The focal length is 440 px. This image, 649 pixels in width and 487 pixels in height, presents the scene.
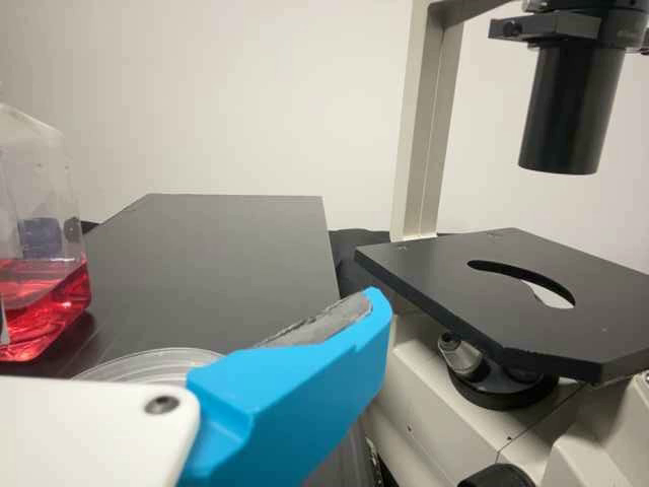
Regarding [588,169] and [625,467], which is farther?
[588,169]

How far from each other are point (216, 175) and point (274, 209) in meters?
0.451

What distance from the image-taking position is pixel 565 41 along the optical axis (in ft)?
0.816

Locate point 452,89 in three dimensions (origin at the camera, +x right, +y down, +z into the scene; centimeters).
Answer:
(11.3, -13.4, 39.2)

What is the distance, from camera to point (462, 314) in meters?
0.260

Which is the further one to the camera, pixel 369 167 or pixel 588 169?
pixel 369 167

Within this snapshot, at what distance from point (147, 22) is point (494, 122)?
72.8 cm

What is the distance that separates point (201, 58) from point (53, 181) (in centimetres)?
72.8

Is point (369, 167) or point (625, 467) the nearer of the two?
point (625, 467)

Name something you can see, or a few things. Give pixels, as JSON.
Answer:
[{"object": "clear petri dish", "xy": [143, 363]}]

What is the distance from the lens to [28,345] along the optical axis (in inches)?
9.56

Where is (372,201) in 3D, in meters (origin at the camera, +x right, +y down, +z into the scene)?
(0.109, -0.093, 1.006)

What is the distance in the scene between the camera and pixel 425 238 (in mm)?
390

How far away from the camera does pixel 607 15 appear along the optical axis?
0.235m

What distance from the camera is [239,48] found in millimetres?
892

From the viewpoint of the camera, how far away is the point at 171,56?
2.928 ft

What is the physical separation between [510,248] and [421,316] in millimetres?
95

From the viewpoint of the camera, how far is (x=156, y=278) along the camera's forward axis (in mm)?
353
